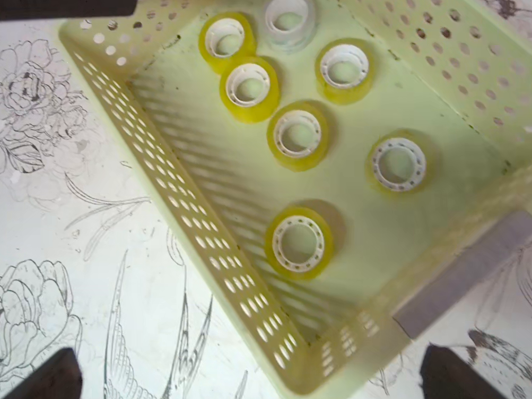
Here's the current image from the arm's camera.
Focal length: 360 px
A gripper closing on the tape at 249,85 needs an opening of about 4.8 centimetres.
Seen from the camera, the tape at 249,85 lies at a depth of 30.8 centimetres.
